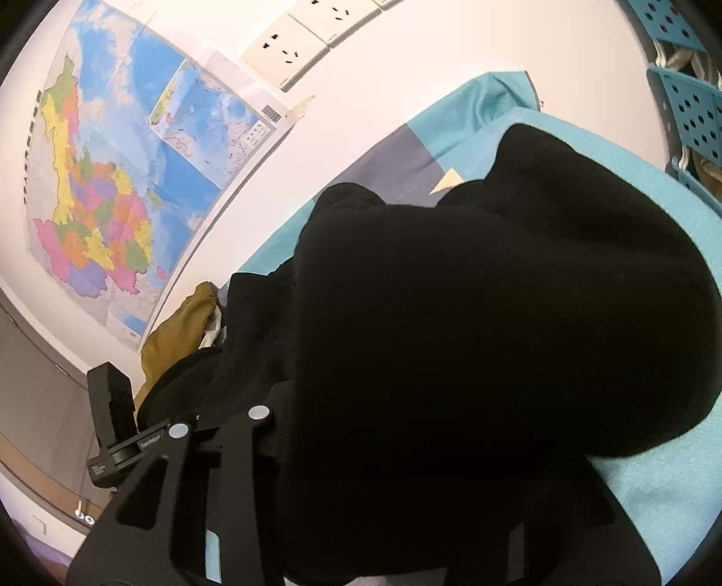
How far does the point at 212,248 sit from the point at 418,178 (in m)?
0.364

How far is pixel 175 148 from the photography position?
30.9 cm

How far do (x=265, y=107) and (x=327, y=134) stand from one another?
0.092 meters

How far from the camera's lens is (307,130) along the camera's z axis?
0.308 m

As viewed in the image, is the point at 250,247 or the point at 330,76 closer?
the point at 330,76

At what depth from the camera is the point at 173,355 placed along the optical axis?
37.8 centimetres

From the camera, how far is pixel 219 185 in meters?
0.360

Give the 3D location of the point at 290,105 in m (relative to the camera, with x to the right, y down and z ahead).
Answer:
(-0.089, -0.237, 0.283)

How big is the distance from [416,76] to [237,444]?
37.0cm

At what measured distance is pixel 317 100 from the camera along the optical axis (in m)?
0.280

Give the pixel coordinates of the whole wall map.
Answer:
(113, 180)

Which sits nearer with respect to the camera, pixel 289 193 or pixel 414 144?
pixel 414 144

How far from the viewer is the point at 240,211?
1.292 feet

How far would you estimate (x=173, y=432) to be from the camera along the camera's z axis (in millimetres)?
61

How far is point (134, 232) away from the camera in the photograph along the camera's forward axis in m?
0.415

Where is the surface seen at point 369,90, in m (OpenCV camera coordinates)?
(0.010, -0.245, 0.270)

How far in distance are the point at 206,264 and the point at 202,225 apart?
9.0 centimetres
